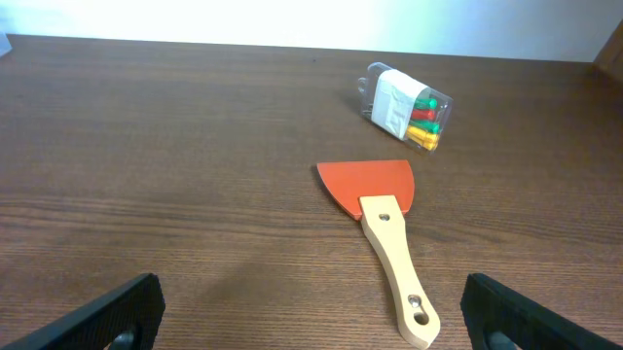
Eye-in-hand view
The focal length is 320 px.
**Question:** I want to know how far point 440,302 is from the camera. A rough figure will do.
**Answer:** Looks like 0.24 metres.

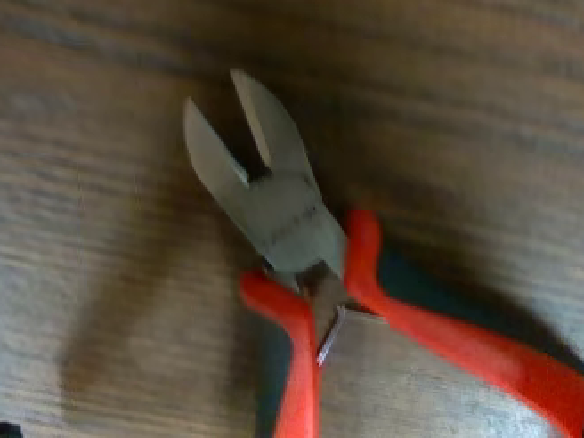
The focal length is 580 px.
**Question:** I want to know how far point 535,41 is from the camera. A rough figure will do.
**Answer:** Looks like 0.09 metres.

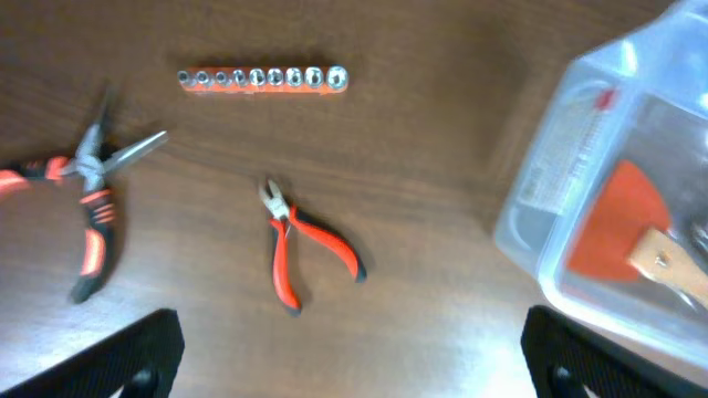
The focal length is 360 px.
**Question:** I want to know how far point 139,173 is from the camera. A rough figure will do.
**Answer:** Looks like 0.28 metres.

